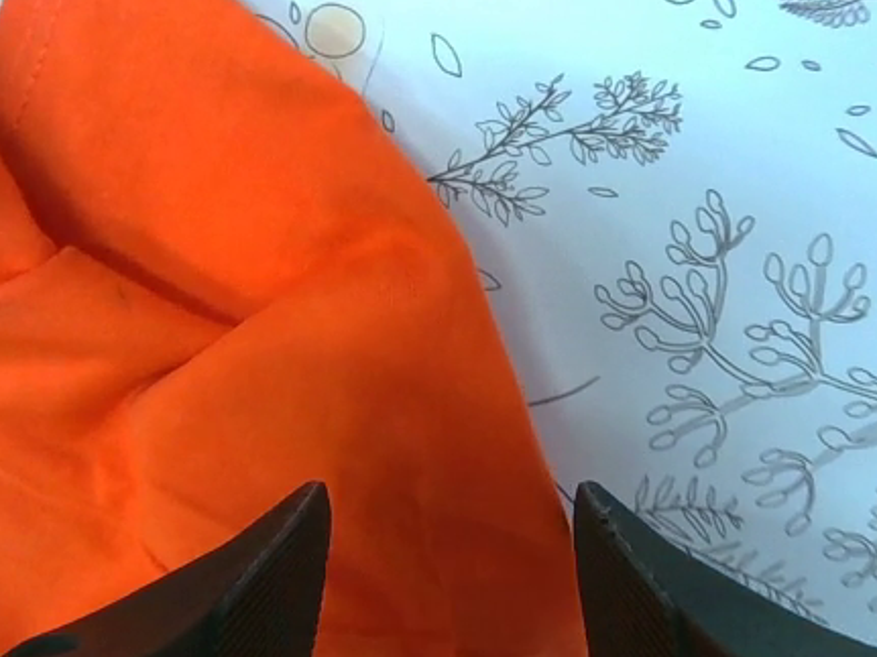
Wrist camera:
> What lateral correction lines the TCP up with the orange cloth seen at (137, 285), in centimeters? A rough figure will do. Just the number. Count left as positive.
6
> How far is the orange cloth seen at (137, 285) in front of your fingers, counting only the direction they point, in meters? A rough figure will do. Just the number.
0.04
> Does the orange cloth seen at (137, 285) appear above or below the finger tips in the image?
above
